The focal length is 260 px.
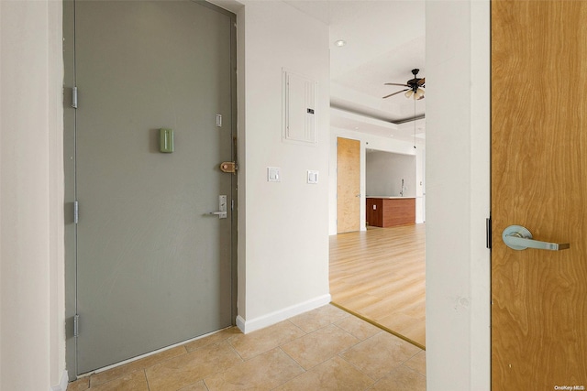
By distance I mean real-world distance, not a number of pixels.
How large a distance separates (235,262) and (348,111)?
5320 mm

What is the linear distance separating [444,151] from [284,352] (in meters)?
1.69

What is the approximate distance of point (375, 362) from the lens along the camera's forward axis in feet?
5.60

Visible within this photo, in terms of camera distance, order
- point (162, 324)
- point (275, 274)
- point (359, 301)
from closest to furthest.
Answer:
1. point (162, 324)
2. point (275, 274)
3. point (359, 301)

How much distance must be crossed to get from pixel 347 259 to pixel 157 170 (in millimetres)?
3285

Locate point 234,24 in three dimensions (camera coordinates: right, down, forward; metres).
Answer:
(-0.49, -1.41, 2.14)

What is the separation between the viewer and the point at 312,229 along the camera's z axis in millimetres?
2486

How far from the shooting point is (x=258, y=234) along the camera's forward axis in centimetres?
212

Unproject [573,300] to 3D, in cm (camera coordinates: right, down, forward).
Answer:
(65, 25, 60)

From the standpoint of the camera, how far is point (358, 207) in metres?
7.13

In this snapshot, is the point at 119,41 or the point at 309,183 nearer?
the point at 119,41

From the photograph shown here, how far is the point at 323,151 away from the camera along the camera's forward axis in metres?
2.53

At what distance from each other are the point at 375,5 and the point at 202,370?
3.20 metres

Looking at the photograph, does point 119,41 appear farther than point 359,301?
No

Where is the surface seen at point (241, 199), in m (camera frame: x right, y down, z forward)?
(-0.42, 0.03, 2.11)

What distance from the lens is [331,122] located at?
6105 millimetres

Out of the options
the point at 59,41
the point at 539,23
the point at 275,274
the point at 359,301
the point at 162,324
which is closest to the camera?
the point at 539,23

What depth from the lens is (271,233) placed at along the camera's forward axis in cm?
220

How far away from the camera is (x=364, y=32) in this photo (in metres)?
2.77

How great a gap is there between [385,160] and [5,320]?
9.97 metres

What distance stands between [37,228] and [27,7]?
0.77 meters

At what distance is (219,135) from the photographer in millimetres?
2068

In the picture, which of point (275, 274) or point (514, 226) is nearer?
point (514, 226)
